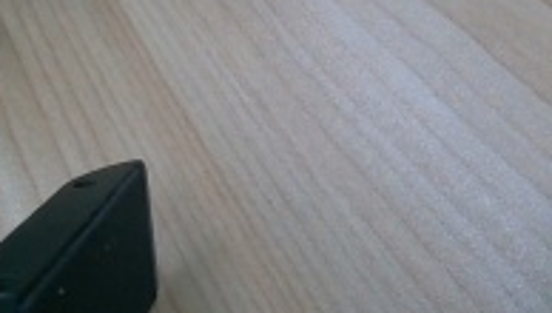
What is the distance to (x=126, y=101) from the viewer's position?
12.5cm

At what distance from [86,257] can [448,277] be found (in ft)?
0.196

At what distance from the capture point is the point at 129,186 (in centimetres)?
8.5

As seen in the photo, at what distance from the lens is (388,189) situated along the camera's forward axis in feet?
0.365

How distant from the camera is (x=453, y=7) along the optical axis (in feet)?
0.424

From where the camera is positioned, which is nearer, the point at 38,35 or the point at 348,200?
the point at 348,200

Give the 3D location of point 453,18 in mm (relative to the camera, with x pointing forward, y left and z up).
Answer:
(128, -38, 29)

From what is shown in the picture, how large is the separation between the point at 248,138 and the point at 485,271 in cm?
4.9

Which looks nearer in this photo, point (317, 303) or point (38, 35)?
point (317, 303)

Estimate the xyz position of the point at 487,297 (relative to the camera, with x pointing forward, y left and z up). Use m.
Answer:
(0.101, -0.036, -0.024)

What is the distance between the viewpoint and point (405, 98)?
120 mm

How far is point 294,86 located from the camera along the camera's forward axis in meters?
0.123

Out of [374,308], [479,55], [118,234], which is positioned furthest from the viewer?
[479,55]

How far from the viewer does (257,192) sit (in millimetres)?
113

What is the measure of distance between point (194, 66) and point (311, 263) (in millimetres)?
48

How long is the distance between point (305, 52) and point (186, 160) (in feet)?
0.108

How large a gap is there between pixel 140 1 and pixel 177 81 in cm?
2.3

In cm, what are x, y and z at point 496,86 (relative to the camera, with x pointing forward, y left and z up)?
(11.9, -4.4, 1.4)

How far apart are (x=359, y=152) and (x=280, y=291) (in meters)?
0.030

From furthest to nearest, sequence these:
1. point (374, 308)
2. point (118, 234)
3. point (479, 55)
1. point (479, 55)
2. point (374, 308)
3. point (118, 234)

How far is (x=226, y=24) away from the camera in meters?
0.132

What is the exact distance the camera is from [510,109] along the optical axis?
116 millimetres

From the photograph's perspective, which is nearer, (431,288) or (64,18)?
(431,288)
